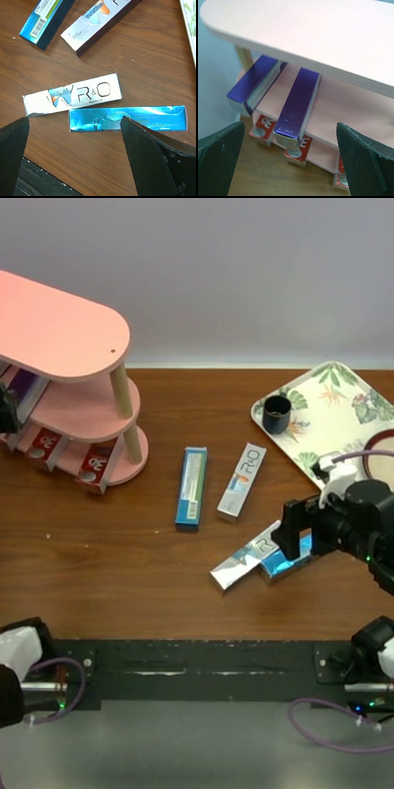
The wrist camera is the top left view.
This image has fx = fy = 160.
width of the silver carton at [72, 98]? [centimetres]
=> 4.6
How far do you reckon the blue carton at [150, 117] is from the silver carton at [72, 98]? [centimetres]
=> 13.5
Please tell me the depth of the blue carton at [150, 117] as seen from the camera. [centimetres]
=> 25.5
